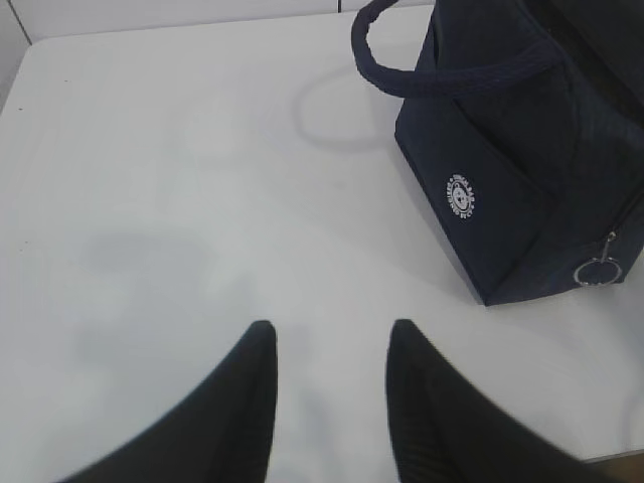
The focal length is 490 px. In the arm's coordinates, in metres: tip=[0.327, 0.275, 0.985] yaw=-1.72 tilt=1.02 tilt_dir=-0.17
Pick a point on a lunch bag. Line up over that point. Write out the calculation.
Lunch bag: pixel (524, 171)
Spot straight below the gripper: below the picture
Gap right in the picture ≈ 0.132 m
Gap up in the picture ≈ 0.179 m
Picture right, in the arm's axes = (cos(yaw), sin(yaw)) = (cos(-1.72), sin(-1.72)) = (-0.149, -0.989)
Picture up, in the arm's axes = (-sin(yaw), cos(yaw)) = (0.989, -0.149)
Move = gap right × picture right + gap up × picture up = 0.132 × (-0.149, -0.989) + 0.179 × (0.989, -0.149) = (0.157, -0.157) m
Goal = tip + move = (0.327, 0.275) + (0.157, -0.157) = (0.484, 0.118) m
Length of the move = √(0.157² + (-0.157)²) = 0.222 m
Already lined up (within 0.02 m)? 0.222 ≥ 0.02, so no
